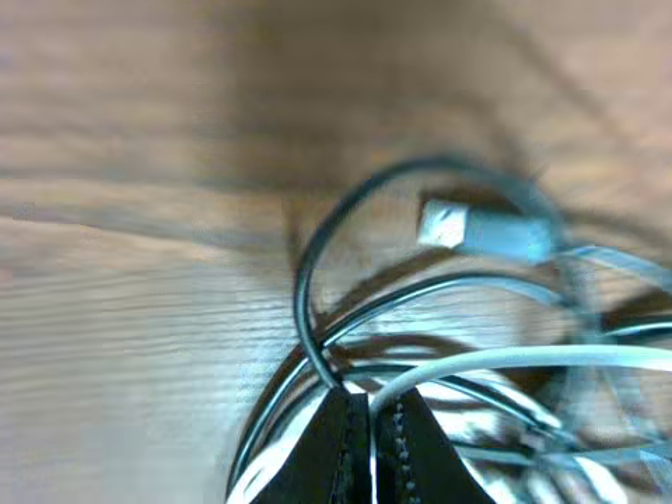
Prompt: Is pixel 639,363 more distant from the camera than 7 centimeters?
Response: Yep.

Prompt: 30 centimeters: is the small pale plug seen at 444,221 farther than that from the camera?
Response: Nope.

Prompt: How far does pixel 501,282 lie from the point of view of this shot?
Response: Roughly 15.0 centimeters.

Prompt: Pixel 506,24 — depth?
Response: Roughly 13.7 centimeters.

Prompt: How distant is the small pale plug seen at 444,221 from pixel 501,282?
Response: Roughly 2.9 centimeters.

Prompt: From where this photo was taken, how far away is pixel 368,142?
Response: Roughly 14.5 centimeters.

